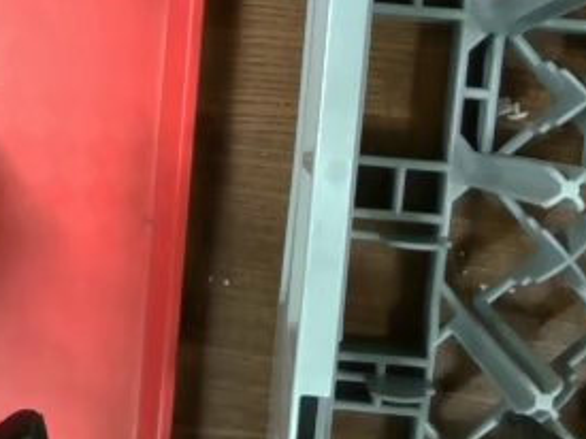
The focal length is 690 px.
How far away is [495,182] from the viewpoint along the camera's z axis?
0.211 metres

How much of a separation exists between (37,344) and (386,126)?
0.160 metres

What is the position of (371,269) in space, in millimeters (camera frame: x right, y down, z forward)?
(30, 19, 265)

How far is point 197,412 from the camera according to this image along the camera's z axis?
10.84 inches

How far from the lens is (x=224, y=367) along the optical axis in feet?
0.894

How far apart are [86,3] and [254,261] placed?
4.56 inches

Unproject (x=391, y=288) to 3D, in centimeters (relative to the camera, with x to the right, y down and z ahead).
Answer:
(3.7, 2.6, 26.6)

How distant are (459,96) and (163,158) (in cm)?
10.9

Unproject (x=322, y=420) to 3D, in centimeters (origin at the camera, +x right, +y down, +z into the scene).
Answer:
(0.7, 5.1, 17.8)

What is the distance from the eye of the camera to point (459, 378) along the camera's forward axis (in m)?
0.272

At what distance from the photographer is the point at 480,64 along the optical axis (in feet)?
0.798

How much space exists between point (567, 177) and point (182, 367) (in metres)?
0.167

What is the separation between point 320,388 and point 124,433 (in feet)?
0.455

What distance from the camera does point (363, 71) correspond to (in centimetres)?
16.0

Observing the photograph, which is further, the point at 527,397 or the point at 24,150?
the point at 24,150

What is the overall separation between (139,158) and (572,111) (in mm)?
153

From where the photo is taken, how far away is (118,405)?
27.5 centimetres

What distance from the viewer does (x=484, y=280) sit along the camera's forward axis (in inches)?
10.43

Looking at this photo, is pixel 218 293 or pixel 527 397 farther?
pixel 218 293

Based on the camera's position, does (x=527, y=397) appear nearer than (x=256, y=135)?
Yes

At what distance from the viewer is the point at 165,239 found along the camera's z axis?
0.258 metres
